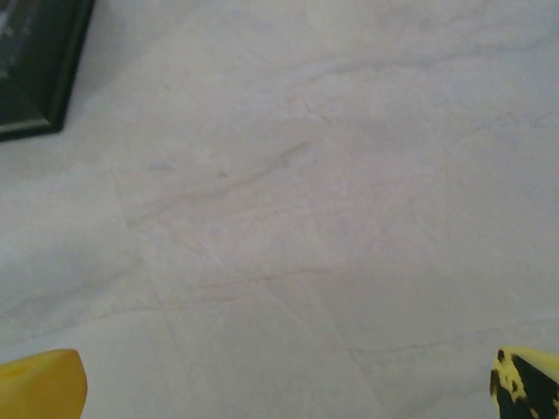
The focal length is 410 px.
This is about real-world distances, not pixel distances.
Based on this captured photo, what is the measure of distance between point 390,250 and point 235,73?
0.142 metres

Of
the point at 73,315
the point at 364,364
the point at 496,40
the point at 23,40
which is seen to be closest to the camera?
the point at 364,364

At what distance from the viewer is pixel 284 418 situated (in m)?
0.137

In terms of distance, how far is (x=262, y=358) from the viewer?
0.489 feet

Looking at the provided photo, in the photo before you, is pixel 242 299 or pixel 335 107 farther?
pixel 335 107

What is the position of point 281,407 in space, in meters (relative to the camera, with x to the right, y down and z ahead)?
(0.001, 0.068, 0.139)

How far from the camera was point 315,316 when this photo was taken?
155 mm

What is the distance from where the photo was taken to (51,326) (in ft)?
0.541

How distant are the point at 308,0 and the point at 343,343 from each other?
0.229 meters

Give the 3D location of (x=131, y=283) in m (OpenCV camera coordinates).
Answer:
(-0.063, 0.031, 0.172)

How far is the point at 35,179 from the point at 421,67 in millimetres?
216

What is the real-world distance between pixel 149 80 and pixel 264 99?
2.96 inches

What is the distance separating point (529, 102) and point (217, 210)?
0.541 feet

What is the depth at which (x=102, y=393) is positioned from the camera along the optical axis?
0.486 feet

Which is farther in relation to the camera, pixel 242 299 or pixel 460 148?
pixel 460 148

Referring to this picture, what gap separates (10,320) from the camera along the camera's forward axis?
16.8 centimetres

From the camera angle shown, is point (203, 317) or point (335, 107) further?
point (335, 107)

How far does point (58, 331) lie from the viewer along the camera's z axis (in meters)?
0.163

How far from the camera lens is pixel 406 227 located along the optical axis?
173 mm

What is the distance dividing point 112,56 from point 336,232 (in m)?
0.194

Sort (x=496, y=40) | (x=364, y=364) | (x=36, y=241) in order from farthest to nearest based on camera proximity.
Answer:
1. (x=496, y=40)
2. (x=36, y=241)
3. (x=364, y=364)

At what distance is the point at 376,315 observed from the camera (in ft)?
0.503

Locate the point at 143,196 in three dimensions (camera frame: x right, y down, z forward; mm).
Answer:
(-66, -6, 197)
